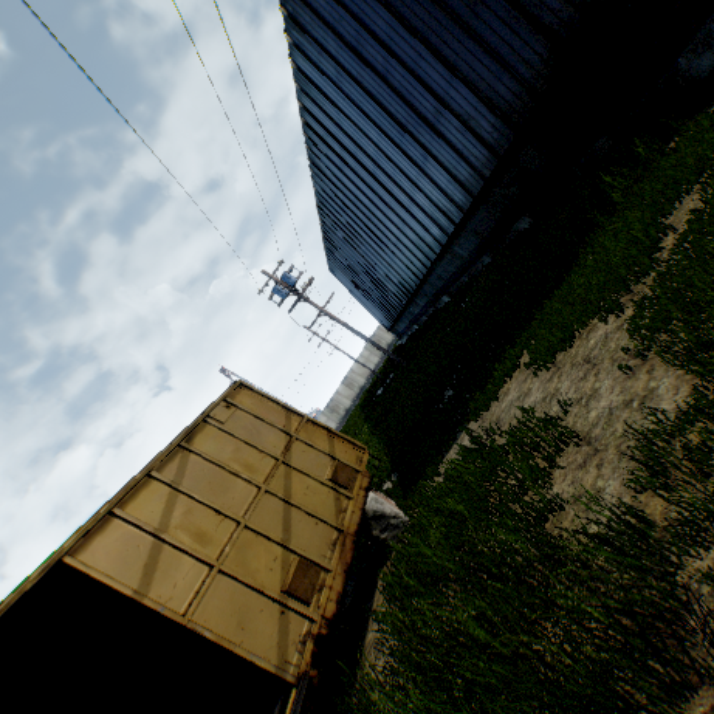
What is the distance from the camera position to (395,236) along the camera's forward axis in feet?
86.1

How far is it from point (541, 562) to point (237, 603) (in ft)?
13.6

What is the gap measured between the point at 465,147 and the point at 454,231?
5.03 metres

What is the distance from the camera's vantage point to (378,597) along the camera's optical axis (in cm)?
855

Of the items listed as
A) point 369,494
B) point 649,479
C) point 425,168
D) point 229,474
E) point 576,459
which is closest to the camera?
point 649,479

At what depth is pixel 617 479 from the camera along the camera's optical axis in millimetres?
4093

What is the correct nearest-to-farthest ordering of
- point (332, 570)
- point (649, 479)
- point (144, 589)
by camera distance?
point (649, 479) → point (144, 589) → point (332, 570)

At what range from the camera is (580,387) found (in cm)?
572

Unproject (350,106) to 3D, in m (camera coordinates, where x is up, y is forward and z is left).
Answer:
(9.69, 18.21, 0.23)

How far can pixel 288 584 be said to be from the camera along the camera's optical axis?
23.4 feet

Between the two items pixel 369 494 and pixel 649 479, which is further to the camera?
pixel 369 494

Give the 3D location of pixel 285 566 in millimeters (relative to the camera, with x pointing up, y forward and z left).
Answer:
(-2926, 7450, 991)

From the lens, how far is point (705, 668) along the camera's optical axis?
2.48 m

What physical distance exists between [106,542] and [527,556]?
5108 millimetres

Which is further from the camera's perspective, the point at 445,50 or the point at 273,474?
the point at 445,50

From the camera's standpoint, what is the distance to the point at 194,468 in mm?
8231

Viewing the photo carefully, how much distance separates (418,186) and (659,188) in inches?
527

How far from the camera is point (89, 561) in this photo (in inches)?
246

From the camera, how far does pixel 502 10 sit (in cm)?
921

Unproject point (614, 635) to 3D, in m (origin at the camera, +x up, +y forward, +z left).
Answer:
(-1.43, 2.68, -1.34)

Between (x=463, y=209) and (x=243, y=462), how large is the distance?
498 inches

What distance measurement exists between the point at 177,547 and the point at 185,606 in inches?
31.6

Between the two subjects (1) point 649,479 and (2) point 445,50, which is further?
(2) point 445,50
